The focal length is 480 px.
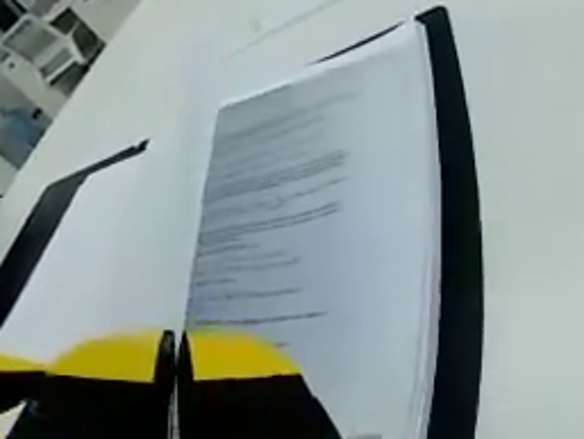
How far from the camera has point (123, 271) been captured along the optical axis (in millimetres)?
308

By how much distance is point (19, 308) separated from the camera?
37.4 centimetres

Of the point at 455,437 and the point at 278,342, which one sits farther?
the point at 278,342

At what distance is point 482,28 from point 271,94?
151 mm

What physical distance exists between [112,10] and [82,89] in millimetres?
2105

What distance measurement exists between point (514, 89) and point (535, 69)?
16mm

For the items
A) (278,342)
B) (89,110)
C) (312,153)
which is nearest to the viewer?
(278,342)

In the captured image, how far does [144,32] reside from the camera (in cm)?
73.1

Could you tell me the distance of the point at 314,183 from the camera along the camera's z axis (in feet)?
0.805

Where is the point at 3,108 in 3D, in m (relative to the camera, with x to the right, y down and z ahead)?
(-2.584, -0.952, 3.681)

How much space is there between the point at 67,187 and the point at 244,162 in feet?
0.968

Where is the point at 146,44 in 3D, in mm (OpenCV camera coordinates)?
(-217, -266, 672)

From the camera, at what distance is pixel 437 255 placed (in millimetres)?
184

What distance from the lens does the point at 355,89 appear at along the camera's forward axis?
0.269 m

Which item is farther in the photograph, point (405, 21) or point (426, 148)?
point (405, 21)

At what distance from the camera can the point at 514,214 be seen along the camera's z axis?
17.9cm

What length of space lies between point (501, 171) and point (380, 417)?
0.357ft

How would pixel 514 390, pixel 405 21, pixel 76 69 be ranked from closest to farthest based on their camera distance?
pixel 514 390 < pixel 405 21 < pixel 76 69

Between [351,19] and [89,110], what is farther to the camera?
[89,110]

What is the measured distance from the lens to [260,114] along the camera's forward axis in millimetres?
317

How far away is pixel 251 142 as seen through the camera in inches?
11.92

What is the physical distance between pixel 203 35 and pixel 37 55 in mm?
3041

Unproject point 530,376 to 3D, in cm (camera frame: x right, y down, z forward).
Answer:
(8.2, 5.4, 14.1)
